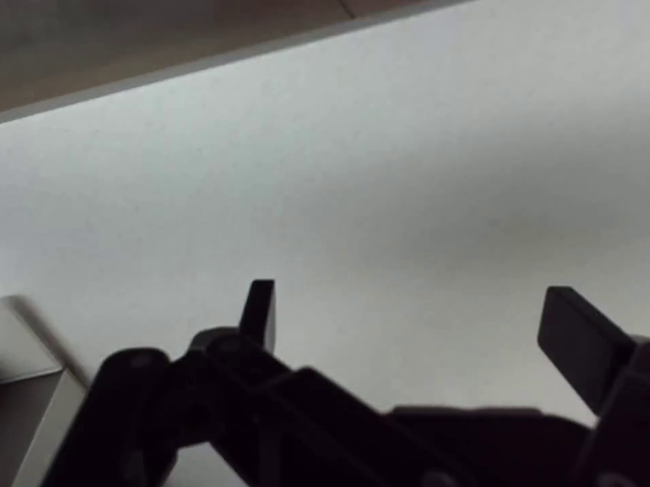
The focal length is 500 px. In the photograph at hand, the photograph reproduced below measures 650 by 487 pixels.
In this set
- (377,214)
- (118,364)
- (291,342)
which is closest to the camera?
(118,364)

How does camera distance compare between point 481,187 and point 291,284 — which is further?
point 291,284

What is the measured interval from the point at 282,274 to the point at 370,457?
16.28 inches

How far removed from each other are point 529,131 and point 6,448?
532 mm

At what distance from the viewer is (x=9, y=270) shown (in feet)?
1.494

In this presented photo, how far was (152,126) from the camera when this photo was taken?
0.394 m

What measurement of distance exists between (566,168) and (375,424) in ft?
1.398

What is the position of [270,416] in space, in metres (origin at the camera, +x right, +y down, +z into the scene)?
(-0.010, 0.032, 0.092)

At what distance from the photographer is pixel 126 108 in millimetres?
384

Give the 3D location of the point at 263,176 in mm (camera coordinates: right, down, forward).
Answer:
(-53, -57, 425)

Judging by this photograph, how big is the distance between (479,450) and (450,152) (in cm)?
36.7

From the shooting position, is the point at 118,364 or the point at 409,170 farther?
the point at 409,170

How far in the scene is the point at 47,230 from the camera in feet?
1.430

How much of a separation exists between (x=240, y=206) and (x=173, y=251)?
0.261 feet

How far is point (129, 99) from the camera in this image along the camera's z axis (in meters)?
0.381

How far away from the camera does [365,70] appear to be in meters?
0.384

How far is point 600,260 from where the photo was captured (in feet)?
1.661

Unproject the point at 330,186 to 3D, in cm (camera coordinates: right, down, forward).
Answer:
(0.5, -5.0, 43.6)

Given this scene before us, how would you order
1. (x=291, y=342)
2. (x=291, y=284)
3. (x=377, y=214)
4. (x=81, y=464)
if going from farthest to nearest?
1. (x=291, y=342)
2. (x=291, y=284)
3. (x=377, y=214)
4. (x=81, y=464)

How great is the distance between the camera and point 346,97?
393 mm

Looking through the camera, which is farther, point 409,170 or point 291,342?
point 291,342

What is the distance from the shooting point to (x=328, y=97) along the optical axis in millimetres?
392

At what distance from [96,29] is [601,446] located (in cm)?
133.0
